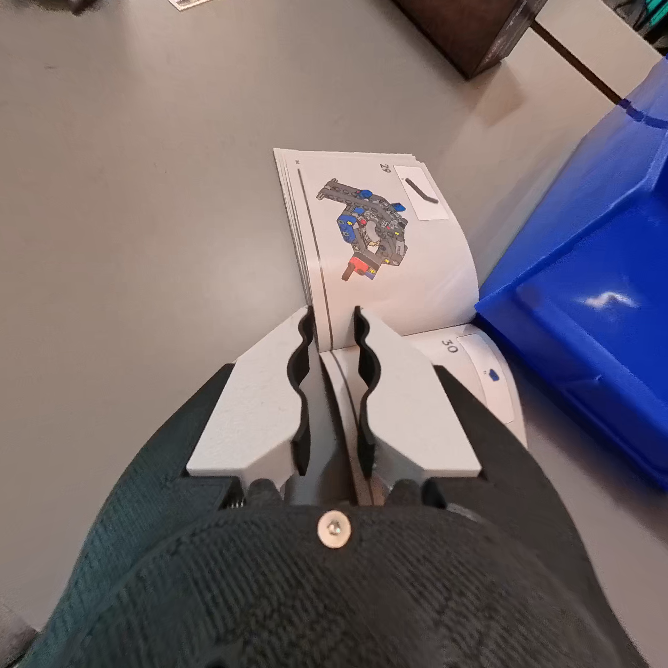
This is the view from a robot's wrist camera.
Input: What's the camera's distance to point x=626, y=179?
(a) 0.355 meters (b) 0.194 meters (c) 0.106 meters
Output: c
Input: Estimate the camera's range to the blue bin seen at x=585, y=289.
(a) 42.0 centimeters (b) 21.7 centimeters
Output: b
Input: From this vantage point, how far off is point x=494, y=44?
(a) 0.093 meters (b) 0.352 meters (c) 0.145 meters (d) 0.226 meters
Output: d
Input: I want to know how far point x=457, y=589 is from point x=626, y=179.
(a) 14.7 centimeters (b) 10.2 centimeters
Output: a
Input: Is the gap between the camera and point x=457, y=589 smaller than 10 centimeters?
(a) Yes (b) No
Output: a
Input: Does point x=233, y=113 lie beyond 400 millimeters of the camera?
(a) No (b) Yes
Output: a
